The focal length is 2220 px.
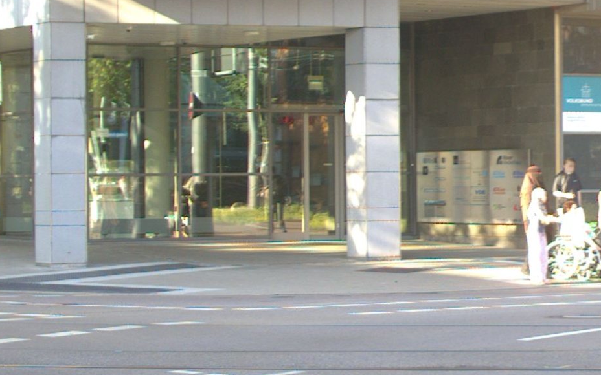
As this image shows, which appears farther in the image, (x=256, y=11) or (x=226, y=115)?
(x=226, y=115)

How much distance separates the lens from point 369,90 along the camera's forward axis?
3745 cm

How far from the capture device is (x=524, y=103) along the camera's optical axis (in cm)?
4095

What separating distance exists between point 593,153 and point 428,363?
76.4 ft

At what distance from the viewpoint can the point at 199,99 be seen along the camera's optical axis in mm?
41314

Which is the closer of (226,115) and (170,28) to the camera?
(170,28)

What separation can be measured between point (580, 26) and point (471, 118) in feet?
11.8

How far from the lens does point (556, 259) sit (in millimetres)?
32682

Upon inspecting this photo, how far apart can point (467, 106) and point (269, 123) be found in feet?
20.0

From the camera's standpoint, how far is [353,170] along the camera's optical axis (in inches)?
1691

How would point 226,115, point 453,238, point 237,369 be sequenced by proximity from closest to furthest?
point 237,369
point 453,238
point 226,115

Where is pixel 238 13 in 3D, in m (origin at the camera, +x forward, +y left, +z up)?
(36.42, 1.01, 2.82)

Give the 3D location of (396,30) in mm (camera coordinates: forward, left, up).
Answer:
(37083, -1605, 2603)

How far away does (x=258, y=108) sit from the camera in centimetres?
4178

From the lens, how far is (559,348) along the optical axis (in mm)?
17906

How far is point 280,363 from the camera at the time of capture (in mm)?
16985

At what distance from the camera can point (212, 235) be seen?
41489 mm

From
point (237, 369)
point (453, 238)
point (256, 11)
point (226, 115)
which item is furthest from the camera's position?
point (226, 115)

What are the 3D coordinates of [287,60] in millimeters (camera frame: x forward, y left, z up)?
(42174, 241, 2394)

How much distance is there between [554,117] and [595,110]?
2.57 ft

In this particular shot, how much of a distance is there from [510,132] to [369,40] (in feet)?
16.0

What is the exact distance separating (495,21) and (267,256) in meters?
7.41
